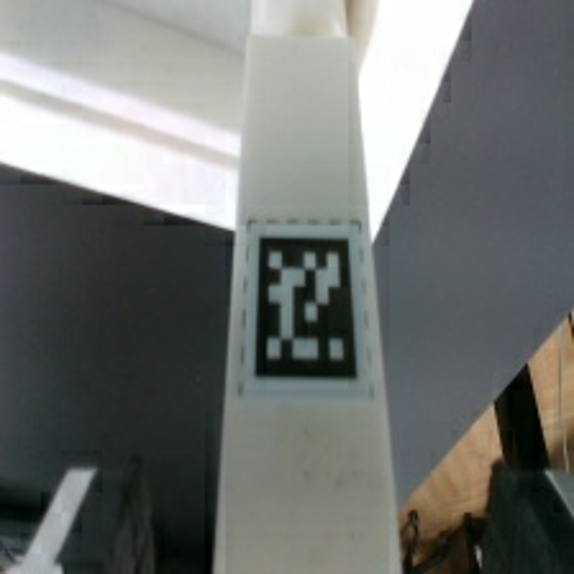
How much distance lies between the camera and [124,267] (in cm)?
22.5

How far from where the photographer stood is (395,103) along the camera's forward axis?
14.1 cm

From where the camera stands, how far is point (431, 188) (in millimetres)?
199

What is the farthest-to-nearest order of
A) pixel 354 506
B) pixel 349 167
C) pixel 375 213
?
1. pixel 375 213
2. pixel 349 167
3. pixel 354 506

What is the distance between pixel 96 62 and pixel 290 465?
4.49 inches

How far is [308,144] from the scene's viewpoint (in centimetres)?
10.2

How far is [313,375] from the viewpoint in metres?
0.080

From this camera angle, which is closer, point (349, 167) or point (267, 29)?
point (349, 167)

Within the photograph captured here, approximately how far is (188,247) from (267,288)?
140mm

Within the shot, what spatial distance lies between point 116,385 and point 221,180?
0.172m

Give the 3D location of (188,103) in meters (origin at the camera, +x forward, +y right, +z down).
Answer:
(0.146, -0.037, -0.036)

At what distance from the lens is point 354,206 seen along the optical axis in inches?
3.75

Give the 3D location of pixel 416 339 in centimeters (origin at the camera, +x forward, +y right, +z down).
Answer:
(26.5, 8.2, 2.1)

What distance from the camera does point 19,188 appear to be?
195 millimetres

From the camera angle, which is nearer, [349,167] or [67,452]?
[349,167]

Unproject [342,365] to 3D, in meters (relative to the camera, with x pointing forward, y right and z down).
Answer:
(0.081, 0.010, 0.009)

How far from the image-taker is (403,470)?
370 millimetres

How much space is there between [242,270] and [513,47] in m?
0.134

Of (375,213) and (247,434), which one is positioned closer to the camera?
(247,434)

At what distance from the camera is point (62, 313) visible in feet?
0.804

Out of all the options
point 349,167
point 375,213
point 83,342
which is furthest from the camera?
point 83,342

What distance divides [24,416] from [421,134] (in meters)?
0.305

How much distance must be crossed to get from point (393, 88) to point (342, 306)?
70 mm
